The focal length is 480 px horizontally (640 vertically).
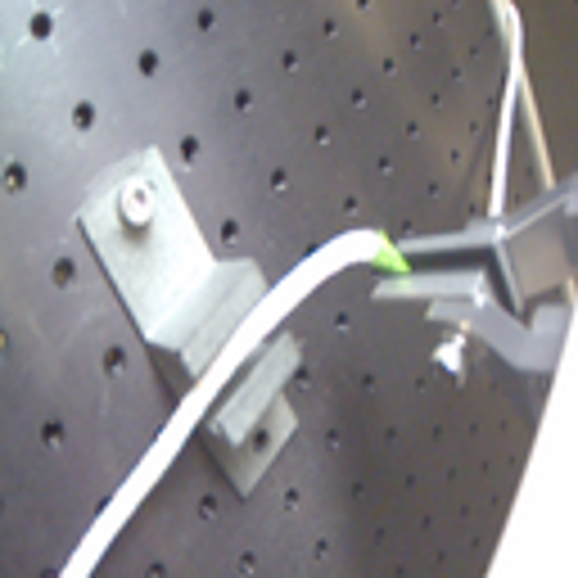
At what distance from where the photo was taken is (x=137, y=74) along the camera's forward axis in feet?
0.44

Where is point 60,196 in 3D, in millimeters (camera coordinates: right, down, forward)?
(-65, -20, 122)

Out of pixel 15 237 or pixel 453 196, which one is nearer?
pixel 15 237

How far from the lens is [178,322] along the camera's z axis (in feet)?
0.42

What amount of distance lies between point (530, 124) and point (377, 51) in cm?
15.4

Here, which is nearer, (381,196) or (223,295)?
(223,295)

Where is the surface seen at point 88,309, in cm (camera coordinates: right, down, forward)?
(-5.9, 0.4, 12.7)

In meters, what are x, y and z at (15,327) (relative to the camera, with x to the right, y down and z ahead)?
(-0.076, 0.007, 0.115)

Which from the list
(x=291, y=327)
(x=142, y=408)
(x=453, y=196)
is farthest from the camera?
(x=453, y=196)

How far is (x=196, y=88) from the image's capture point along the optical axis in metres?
0.15

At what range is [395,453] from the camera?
20.5 centimetres

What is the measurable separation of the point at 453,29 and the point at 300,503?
0.20 metres

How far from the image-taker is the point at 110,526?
0.12 meters

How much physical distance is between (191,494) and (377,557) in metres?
0.10

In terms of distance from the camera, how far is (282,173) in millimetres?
170

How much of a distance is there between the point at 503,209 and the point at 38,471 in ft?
0.84

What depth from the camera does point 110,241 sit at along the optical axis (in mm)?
127

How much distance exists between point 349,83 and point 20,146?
0.416 ft

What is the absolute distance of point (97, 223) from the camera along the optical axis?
125mm

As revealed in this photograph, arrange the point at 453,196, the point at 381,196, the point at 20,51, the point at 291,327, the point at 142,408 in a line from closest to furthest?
the point at 20,51 < the point at 142,408 < the point at 291,327 < the point at 381,196 < the point at 453,196

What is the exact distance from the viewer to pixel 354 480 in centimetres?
19.0

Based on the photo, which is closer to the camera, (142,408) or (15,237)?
(15,237)

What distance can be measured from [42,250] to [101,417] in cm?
4.0
